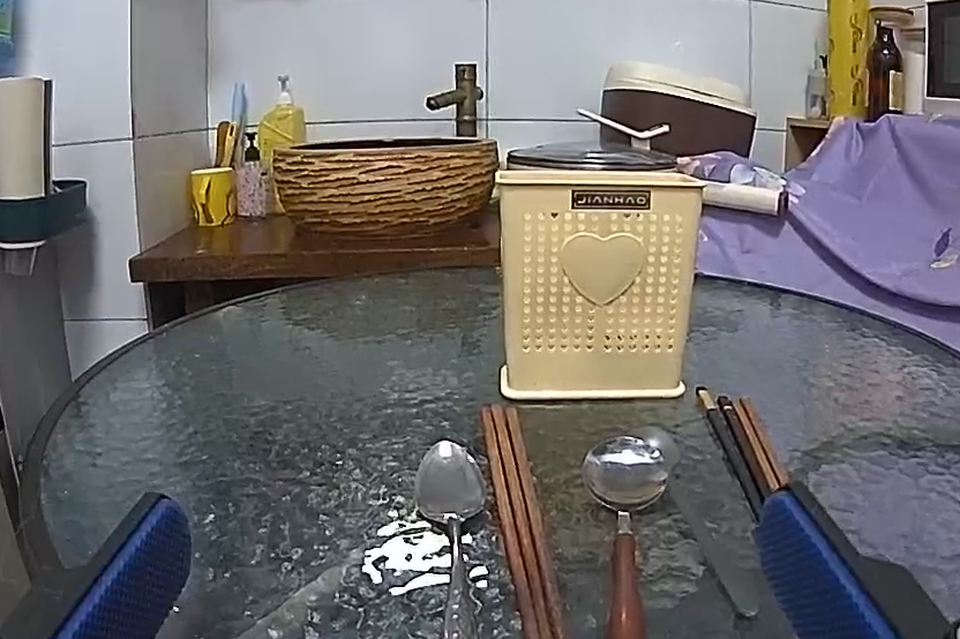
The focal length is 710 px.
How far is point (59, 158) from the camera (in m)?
1.015
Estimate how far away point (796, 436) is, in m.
0.429
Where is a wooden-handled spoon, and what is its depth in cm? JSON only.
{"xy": [625, 550], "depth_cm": 30.3}
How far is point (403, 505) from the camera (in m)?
0.366
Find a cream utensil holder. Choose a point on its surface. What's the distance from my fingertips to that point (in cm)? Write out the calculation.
Where the fingertips would meet: pixel (474, 474), depth ≈ 13.1 cm
Cream utensil holder: pixel (600, 300), depth ≈ 48.2 cm
Ahead = object depth - fingertip depth = 48.2 - 13.1 = 35.1 cm
Right of the fingertips ≈ 8.6 cm
Down from the fingertips ≈ -2.7 cm
Total distance = √(ahead² + right² + down²) = √(35.1² + 8.6² + (-2.7)²) = 36.2 cm
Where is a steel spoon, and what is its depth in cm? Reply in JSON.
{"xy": [454, 550], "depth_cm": 32.2}
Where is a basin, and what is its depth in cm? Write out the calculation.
Position in the image: (388, 194)
Edge pixels: (383, 141), (386, 235)
Size in pixels = √((386 - 383)² + (235 - 141)²) = 94 px
Actual size ≈ 14.5 cm
Distance = focal length × actual size / size in pixels = 710 × 14.5 / 94 = 109.5 cm
